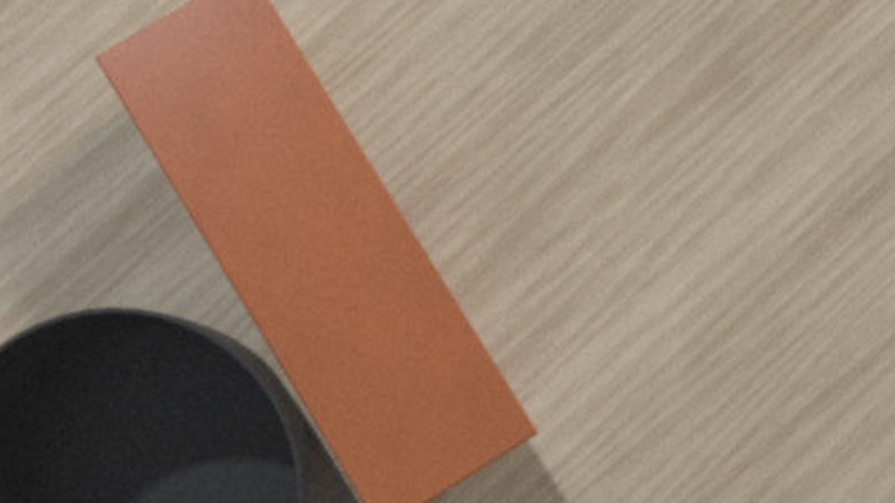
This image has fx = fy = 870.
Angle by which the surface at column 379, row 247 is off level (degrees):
0°
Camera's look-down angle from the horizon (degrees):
81°
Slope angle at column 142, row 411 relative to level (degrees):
0°
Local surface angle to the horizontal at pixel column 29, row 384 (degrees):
87°
